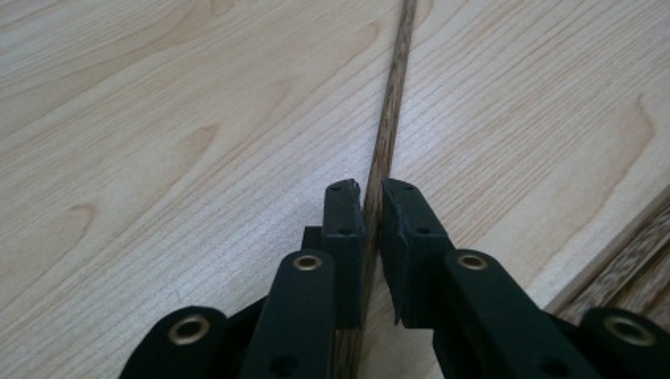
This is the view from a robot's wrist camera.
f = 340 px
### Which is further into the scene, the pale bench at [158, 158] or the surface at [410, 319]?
Probably the pale bench at [158, 158].

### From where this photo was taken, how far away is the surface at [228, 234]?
Approximately 4.4 in.

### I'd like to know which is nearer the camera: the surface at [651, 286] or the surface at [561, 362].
The nearer one is the surface at [561, 362].

